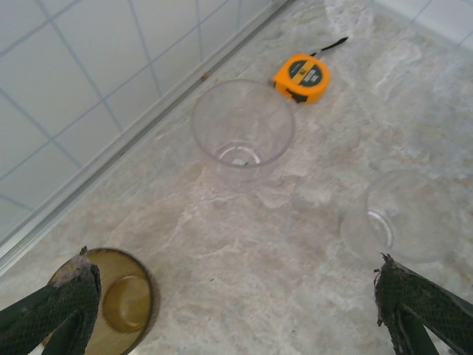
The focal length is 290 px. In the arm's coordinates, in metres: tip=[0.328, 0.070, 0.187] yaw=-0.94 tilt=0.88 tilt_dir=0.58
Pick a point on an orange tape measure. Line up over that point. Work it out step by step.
Orange tape measure: pixel (301, 77)
Spot straight below the gripper: (227, 293)
Gap right in the image ≈ 0.085 m
Gap up in the image ≈ 0.235 m
Image right, in the arm's axes = (cos(yaw), sin(yaw)) = (cos(-0.94), sin(-0.94)) = (0.590, -0.808)
Image up, in the arm's axes = (-sin(yaw), cos(yaw)) = (0.808, 0.590)
Move = gap right × image right + gap up × image up = 0.085 × (0.590, -0.808) + 0.235 × (0.808, 0.590) = (0.240, 0.070) m
New position = tip + move = (0.328, 0.070) + (0.240, 0.070) = (0.568, 0.140) m
Length of the move = √(0.240² + 0.070²) = 0.250 m
Lined up already (within 0.02 m)? 0.250 ≥ 0.02, so no
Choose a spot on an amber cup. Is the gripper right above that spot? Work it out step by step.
Amber cup: pixel (122, 299)
Spot straight below the gripper: (227, 293)
Gap right in the image ≈ -0.094 m
Gap up in the image ≈ -0.005 m
Image right, in the arm's axes = (cos(yaw), sin(yaw)) = (cos(-0.94), sin(-0.94)) = (0.590, -0.808)
Image up, in the arm's axes = (-sin(yaw), cos(yaw)) = (0.808, 0.590)
Move = gap right × image right + gap up × image up = -0.094 × (0.590, -0.808) + (-0.005) × (0.808, 0.590) = (-0.059, 0.073) m
New position = tip + move = (0.328, 0.070) + (-0.059, 0.073) = (0.269, 0.143) m
Length of the move = √((-0.059)² + 0.073²) = 0.094 m
Lined up (within 0.02 m)? 0.094 ≥ 0.02, so no
